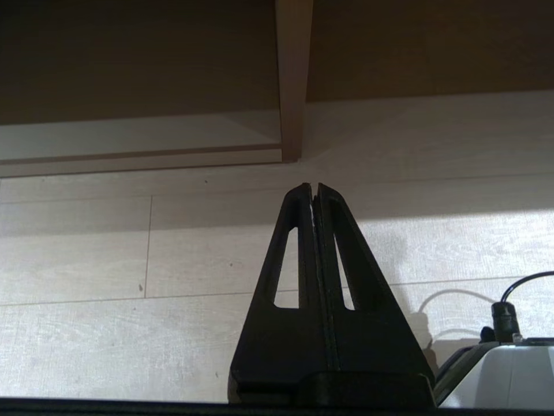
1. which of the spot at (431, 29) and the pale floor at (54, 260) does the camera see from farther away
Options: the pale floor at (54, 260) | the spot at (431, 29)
the spot at (431, 29)
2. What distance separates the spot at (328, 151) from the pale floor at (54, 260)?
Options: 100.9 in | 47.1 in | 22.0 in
22.0 in
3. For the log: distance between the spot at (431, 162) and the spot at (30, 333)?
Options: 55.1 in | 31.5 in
31.5 in
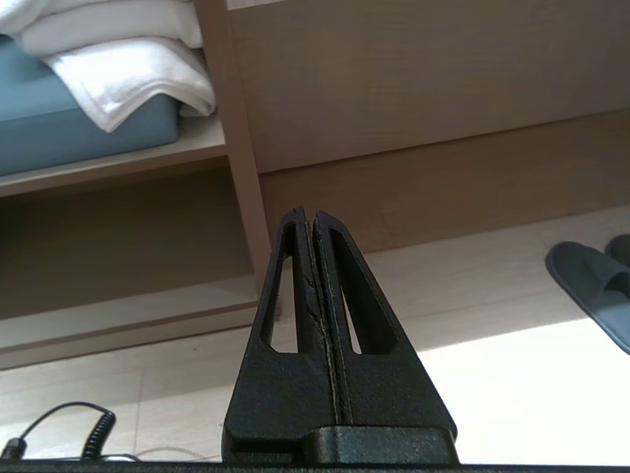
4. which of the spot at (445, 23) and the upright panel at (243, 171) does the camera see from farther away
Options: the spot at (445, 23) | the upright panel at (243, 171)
the spot at (445, 23)
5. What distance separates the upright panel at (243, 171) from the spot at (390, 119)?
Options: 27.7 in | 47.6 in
27.7 in
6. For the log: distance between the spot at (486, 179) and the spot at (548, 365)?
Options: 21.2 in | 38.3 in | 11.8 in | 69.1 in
21.2 in
